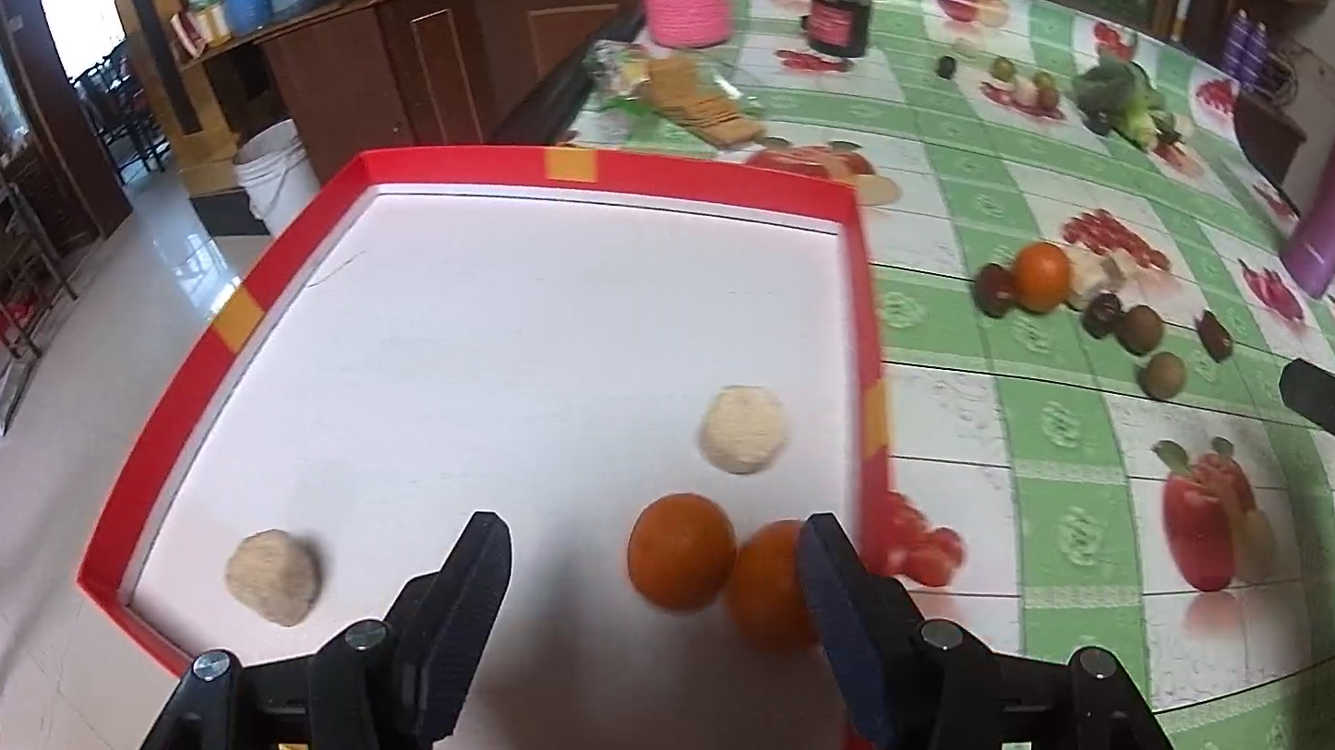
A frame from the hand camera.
If a laser pointer held at the pale rough ball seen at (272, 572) put its dot on the orange seen at (683, 547), in which direction across the image was it shining, left or right?
=> right
Hauling the pale rough ball over to the orange seen at (683, 547), which side of the pale rough ball is the trailing side, right or left?
=> left
